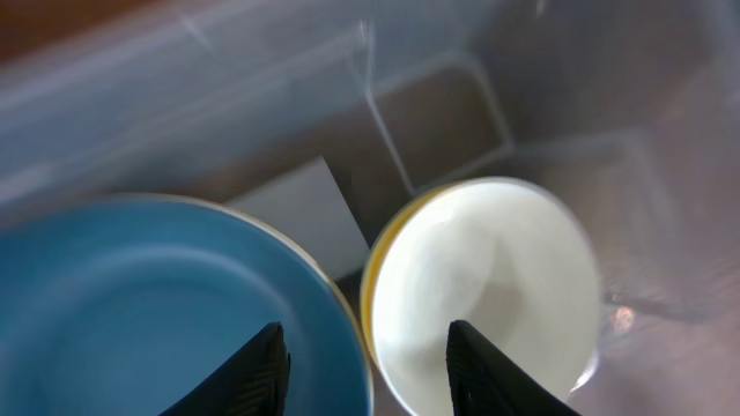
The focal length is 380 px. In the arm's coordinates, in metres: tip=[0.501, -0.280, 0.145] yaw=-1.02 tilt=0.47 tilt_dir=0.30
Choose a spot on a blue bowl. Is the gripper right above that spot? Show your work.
Blue bowl: at (147, 279)
Where the gripper would land: (340, 261)
Offset right in the picture ≈ -0.103 m
Offset up in the picture ≈ -0.006 m
Picture right, in the arm's axes = (cos(yaw), sin(yaw)) = (cos(-1.02), sin(-1.02)) = (0.523, -0.852)
Picture up, in the arm's axes = (-sin(yaw), cos(yaw)) = (0.852, 0.523)
Move = offset right × picture right + offset up × picture up = -0.103 × (0.523, -0.852) + (-0.006) × (0.852, 0.523) = (-0.059, 0.085) m
Target = tip + move = (0.501, -0.280) + (-0.059, 0.085) = (0.442, -0.195) m
Length of the move = √((-0.059)² + 0.085²) = 0.103 m
Lined up (within 0.02 m)? 0.103 ≥ 0.02, so no
